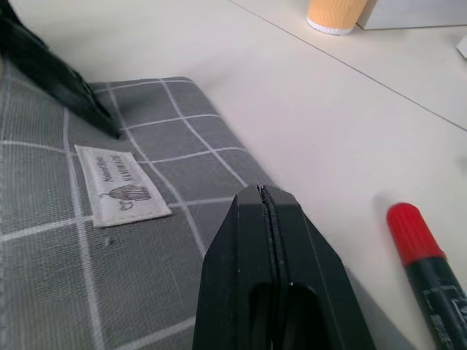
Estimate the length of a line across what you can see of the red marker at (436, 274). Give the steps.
Physical size: about 1.9 cm
Endpoints: (411, 285), (450, 268)
Apparent size = sqrt((450 - 411)^2 + (285 - 268)^2) = 43 px
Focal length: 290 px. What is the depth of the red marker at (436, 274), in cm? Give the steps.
Distance from the camera = focal length * physical size / apparent size = 290 * 1.9 / 43 = 12.8 cm
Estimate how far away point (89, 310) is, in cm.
8.3
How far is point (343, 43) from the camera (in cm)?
30.7
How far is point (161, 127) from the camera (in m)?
0.173
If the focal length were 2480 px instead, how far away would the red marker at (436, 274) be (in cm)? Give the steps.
Distance from the camera = focal length * physical size / apparent size = 2480 * 1.9 / 43 = 109.6 cm
